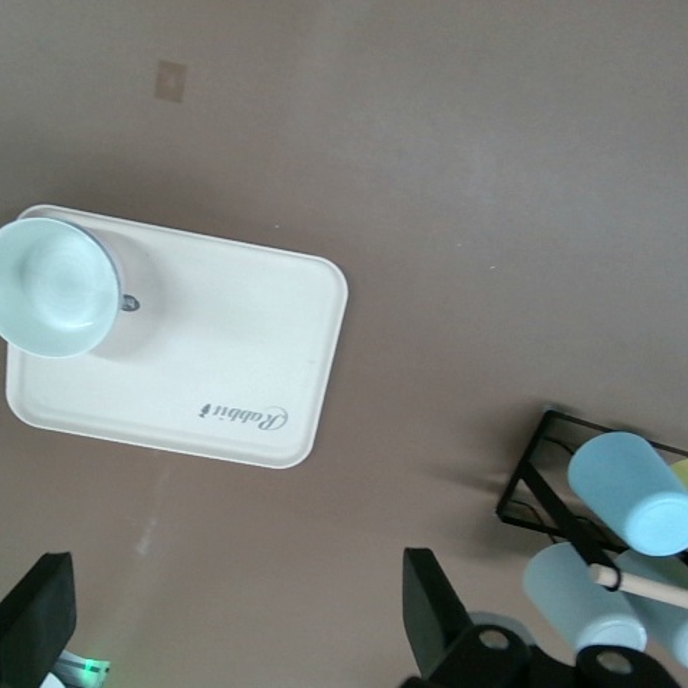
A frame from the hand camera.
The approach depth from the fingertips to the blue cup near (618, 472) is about 27.9 cm.
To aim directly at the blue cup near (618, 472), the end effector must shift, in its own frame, down.
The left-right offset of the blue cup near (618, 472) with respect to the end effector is 28.7 cm right.
